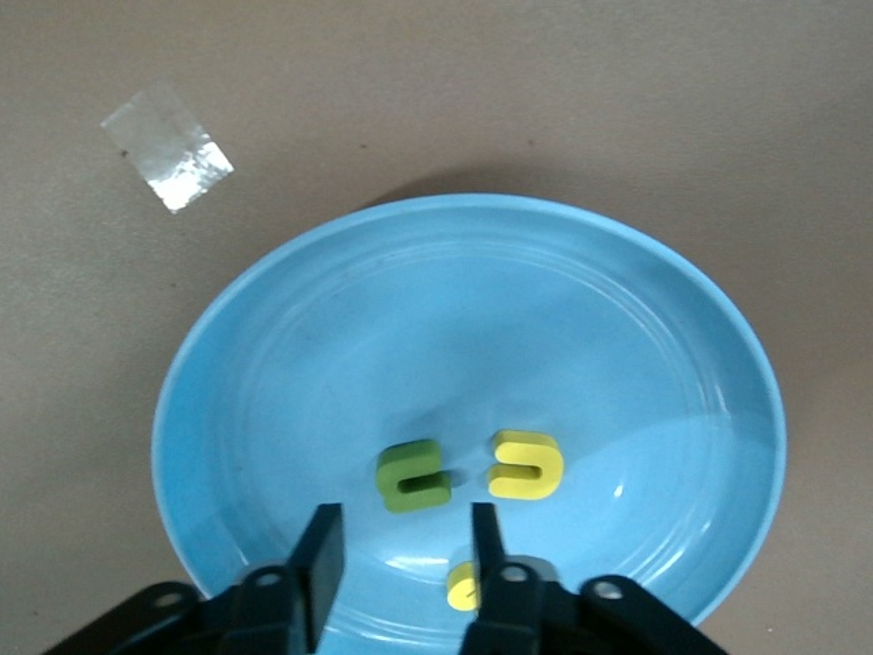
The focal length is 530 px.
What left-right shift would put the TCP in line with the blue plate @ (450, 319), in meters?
0.013 m to the right.
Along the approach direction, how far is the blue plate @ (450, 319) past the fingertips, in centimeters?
Roughly 0.6 cm.
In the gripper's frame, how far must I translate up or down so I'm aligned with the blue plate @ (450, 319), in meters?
0.066 m up.
